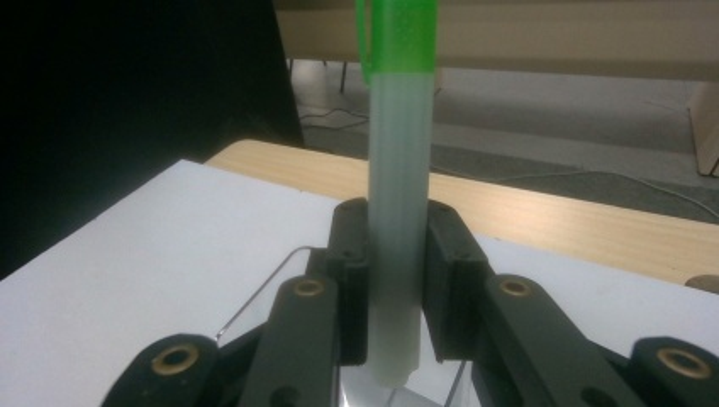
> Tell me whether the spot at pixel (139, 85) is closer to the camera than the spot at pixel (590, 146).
Yes.
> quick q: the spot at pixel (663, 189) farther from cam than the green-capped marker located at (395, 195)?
Yes.
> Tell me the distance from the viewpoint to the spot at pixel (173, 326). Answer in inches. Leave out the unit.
10.8
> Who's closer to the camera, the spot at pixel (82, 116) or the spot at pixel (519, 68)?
spot at pixel (82, 116)
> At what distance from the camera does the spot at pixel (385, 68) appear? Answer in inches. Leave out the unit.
3.0
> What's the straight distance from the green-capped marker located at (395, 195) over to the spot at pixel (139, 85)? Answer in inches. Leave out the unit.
36.6
